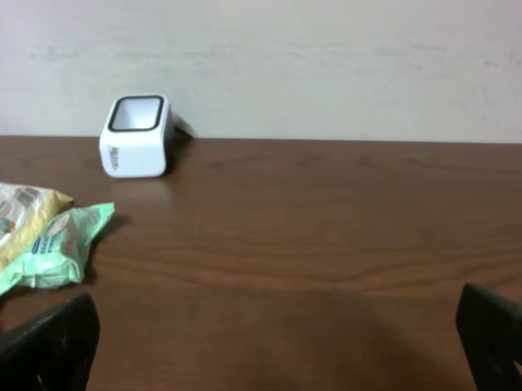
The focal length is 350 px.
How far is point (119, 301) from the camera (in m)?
0.310
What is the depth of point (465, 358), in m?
0.256
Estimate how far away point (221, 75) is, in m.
0.558
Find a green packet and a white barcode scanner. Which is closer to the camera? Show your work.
Green packet: pixel (48, 266), depth ≈ 30.4 cm
White barcode scanner: pixel (137, 135), depth ≈ 47.1 cm
Comparison: 30.4 < 47.1
Closer: green packet
